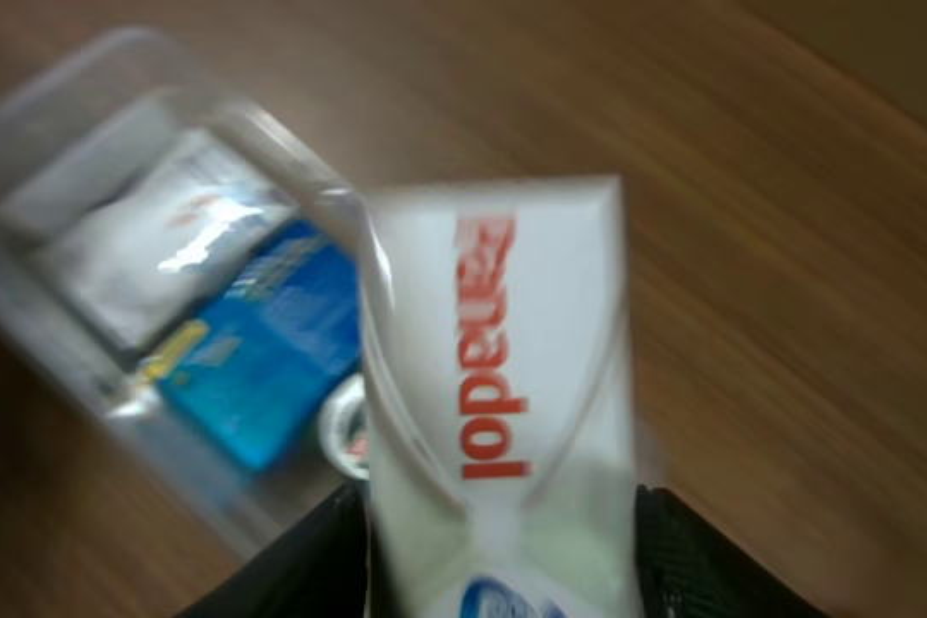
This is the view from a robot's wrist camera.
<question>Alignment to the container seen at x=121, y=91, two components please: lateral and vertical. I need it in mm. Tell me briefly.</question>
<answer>201 mm left and 54 mm up, roughly.</answer>
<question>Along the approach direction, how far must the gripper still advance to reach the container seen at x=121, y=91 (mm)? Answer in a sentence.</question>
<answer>It's 226 mm.</answer>
